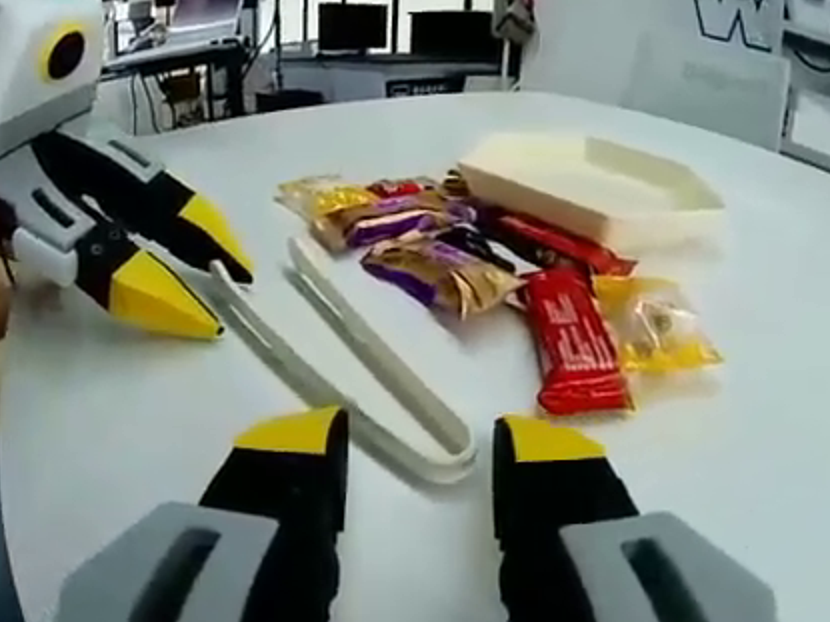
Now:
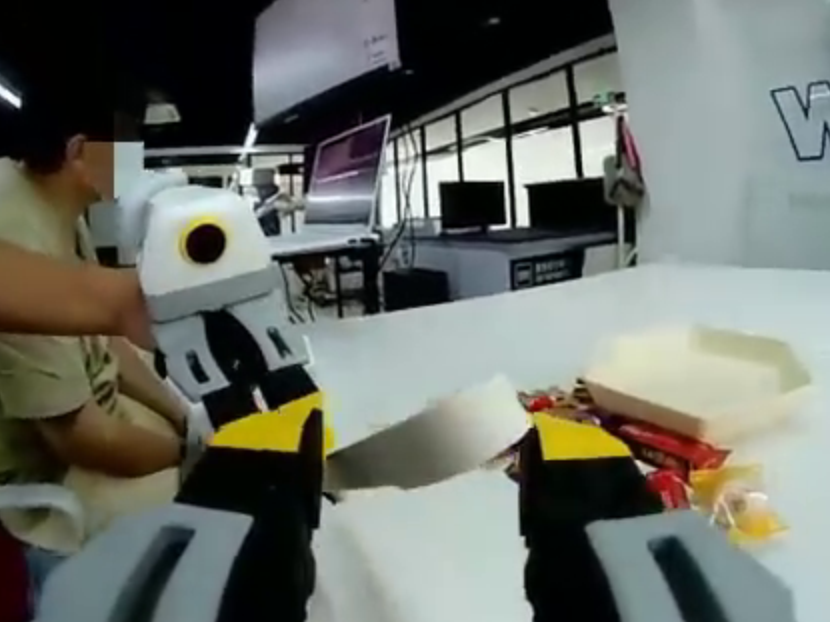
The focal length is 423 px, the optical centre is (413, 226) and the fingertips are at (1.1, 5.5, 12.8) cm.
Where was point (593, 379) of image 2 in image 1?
[469, 163]
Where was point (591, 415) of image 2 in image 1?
[466, 206]
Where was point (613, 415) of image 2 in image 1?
[492, 206]
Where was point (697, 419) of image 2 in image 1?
[598, 214]
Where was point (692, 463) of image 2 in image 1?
[593, 267]
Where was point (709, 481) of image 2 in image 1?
[617, 289]
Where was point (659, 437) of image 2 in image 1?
[549, 234]
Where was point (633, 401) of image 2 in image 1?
[518, 189]
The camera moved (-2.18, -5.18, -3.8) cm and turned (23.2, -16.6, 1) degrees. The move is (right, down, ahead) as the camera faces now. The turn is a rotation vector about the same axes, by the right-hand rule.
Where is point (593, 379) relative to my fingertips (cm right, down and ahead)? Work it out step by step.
In image 1: (469, 163)
Lens distortion: too large to triangulate
Depth ~ 29.9 cm
Right of the camera ~ 14.3 cm
Down from the camera ~ 12.1 cm
Offset = (right, down, depth) - fingertips = (14.3, 12.1, 29.9) - (1.1, 5.5, 12.8) = (13.2, 6.6, 17.1) cm
Between the fingers? no
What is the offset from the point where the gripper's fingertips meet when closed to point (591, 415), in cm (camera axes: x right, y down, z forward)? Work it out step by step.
In image 1: (466, 206)
Lens distortion: too large to triangulate
Depth ~ 28.5 cm
Right of the camera ~ 13.8 cm
Down from the camera ~ 14.7 cm
Offset = (right, down, depth) - fingertips = (13.8, 14.7, 28.5) - (1.1, 5.5, 12.8) = (12.7, 9.2, 15.7) cm
Between the fingers? no
